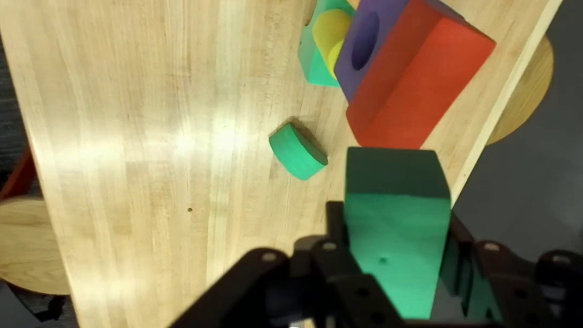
### Is the green half-round block near 301,158 over 0.02m wide? Yes or no?
yes

### Okay, so there's the green straight-faced block near 396,202. Is the green half-round block near 301,158 farther from the camera than that, or closer?
farther

### In the wrist camera image, does the green half-round block near 301,158 need to be moved right or left to be at the red rectangular block near 435,51?
right

### Please state how far the green straight-faced block near 396,202 has to travel left/right, up/down and forward/back, in directions relative to the camera, to get to the red rectangular block near 435,51. I need it in m. Round it. Use signs: + is right and up and forward.
[0.03, 0.07, 0.04]

### Tell me whether the red rectangular block near 435,51 needs to go down or up in the image to reach the green half-round block near 301,158.
down

